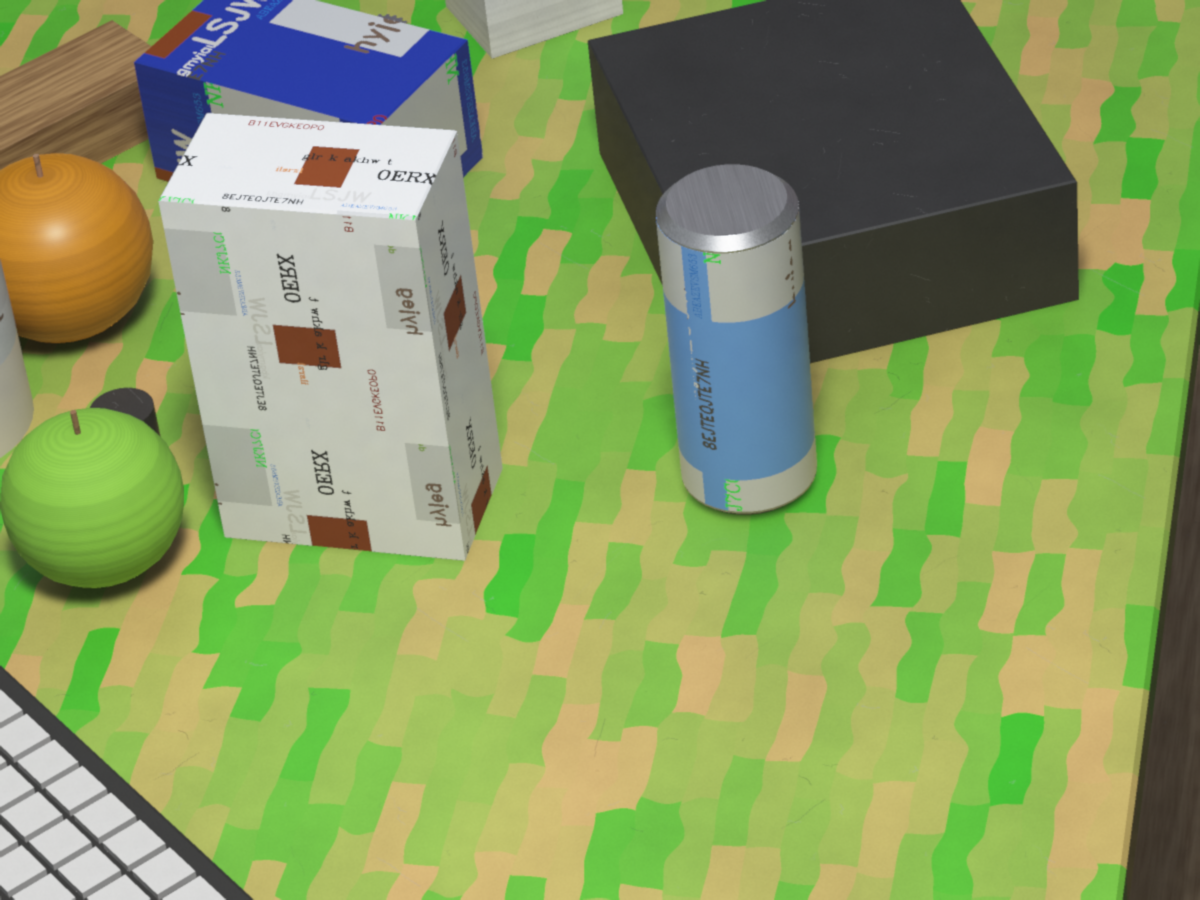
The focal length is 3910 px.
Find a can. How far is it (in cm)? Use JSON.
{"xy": [738, 337], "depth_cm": 145.3}
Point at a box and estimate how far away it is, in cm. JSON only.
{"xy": [860, 153], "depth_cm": 158.7}
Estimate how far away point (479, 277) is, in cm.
164.7
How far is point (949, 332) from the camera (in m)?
1.59
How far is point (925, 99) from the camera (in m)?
1.61
